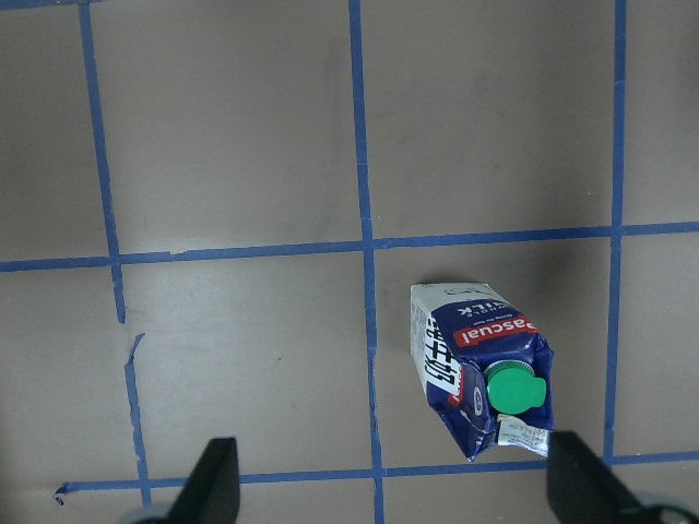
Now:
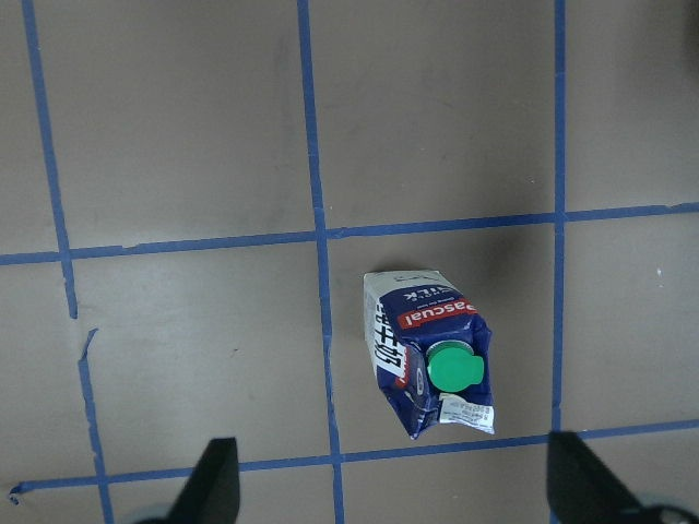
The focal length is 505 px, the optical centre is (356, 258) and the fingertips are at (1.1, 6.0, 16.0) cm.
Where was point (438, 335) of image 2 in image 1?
[497, 354]
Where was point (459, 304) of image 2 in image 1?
[518, 321]
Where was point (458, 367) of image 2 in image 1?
[518, 389]
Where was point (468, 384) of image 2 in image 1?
[528, 407]
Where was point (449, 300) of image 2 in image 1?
[507, 317]
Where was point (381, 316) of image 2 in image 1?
[433, 330]
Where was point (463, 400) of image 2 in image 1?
[523, 422]
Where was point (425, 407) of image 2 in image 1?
[484, 429]
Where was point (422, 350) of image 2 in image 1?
[480, 370]
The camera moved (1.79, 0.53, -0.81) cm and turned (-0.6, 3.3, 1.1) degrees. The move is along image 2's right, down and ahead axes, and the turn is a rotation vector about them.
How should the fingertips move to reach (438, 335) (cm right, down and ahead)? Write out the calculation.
Match in image 1: (497, 354)
Lens distortion: small
With the camera's turn undone = (497, 354) rotated by (0.6, -3.3, -1.1) degrees = (468, 345)
Shift in x = 468 - 438 = 30 px
Pixels from centre = 468 - 356 = 112 px
Depth = (focal length × move right - pixels from centre × move ahead) / shift = (505 × 1.79 - 112 × (-0.81)) / 30 = (903.95 - (-90.72)) / 30 = 994.67 / 30 = 33.2 cm
Right of the camera = (x - centre x) × depth / focal length = (438 - 356) × 33.2 / 505 = 5.4 cm
Down from the camera = (y - centre y) × depth / focal length = (335 - 258) × 33.2 / 505 = 5.1 cm
From the fingertips = (right, down, depth) - fingertips = (5.4, 5.1, 33.2) - (1.1, 6.0, 16.0) = (4.3, -0.9, 17.2) cm
Would the fingertips close on that exact spot? no
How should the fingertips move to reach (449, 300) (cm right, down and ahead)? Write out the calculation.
Match in image 1: (507, 317)
Lens distortion: small
With the camera's turn undone = (507, 317) rotated by (0.6, -3.3, -1.1) degrees = (477, 308)
Shift in x = 477 - 449 = 28 px
Pixels from centre = 477 - 356 = 121 px
Depth = (focal length × move right - pixels from centre × move ahead) / shift = (505 × 1.79 - 121 × (-0.81)) / 28 = (903.95 - (-98.01)) / 28 = 1001.96 / 28 = 35.8 cm
Right of the camera = (x - centre x) × depth / focal length = (449 - 356) × 35.8 / 505 = 6.6 cm
Down from the camera = (y - centre y) × depth / focal length = (300 - 258) × 35.8 / 505 = 3.0 cm
From the fingertips = (right, down, depth) - fingertips = (6.6, 3.0, 35.8) - (1.1, 6.0, 16.0) = (5.5, -3.0, 19.8) cm
Would the fingertips close on that exact spot? no
